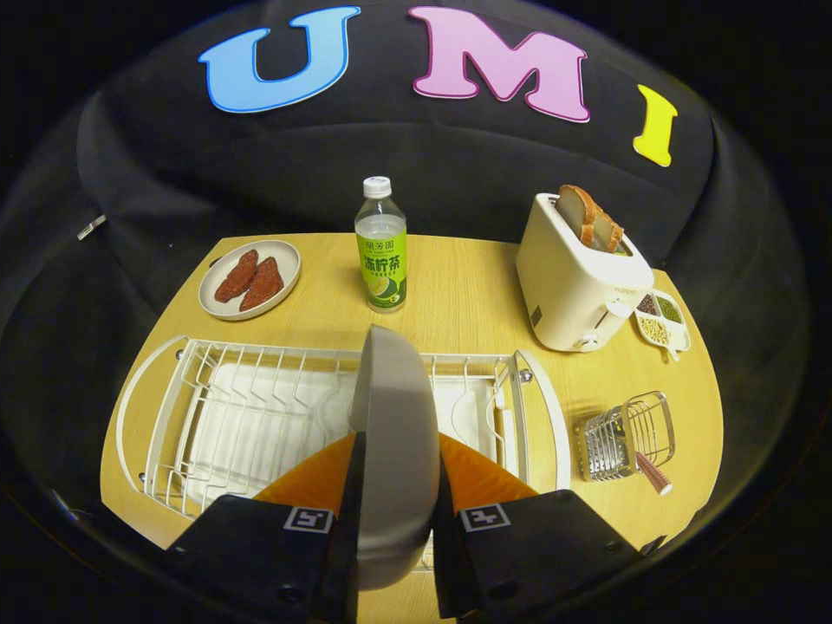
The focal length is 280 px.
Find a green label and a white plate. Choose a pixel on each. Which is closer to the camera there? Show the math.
Green label: pixel (383, 254), depth: about 31.9 cm
White plate: pixel (271, 248), depth: about 50.3 cm
Depths: 31.9 < 50.3
Closer to the camera: green label
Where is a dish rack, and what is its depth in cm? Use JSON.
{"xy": [256, 401], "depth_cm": 31.2}
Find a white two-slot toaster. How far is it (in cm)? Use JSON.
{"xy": [587, 284], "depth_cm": 25.0}
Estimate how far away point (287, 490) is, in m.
0.08
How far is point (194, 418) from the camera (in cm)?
29.2
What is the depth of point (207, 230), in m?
0.58
